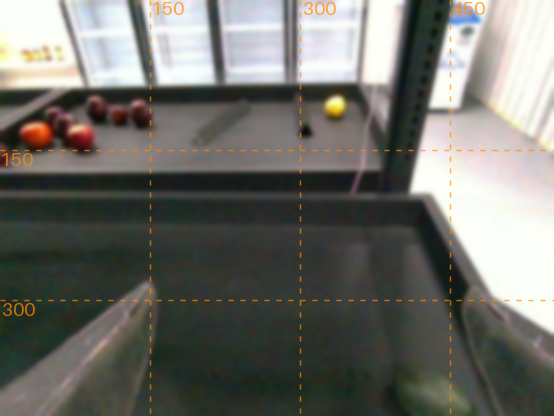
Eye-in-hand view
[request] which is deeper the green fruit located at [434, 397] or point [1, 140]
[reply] point [1, 140]
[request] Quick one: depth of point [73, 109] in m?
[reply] 1.492 m
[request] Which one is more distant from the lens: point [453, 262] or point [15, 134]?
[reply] point [15, 134]
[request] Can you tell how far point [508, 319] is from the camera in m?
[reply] 0.083 m
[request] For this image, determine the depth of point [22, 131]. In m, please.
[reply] 1.187 m
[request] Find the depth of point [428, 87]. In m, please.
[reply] 0.674 m
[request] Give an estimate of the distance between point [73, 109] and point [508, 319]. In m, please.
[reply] 1.703 m
